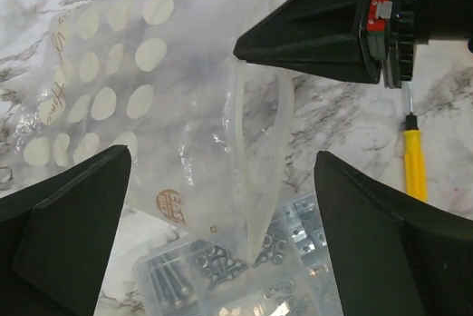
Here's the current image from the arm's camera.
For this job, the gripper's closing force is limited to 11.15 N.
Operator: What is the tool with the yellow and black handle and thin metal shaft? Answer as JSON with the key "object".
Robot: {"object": "screwdriver"}
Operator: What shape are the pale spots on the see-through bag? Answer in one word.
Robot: Oval
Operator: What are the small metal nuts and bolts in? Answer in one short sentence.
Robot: They are in a clear plastic box with compartments.
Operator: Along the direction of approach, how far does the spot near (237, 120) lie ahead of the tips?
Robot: About 5.4 cm
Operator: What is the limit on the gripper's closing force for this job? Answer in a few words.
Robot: 11.15 N
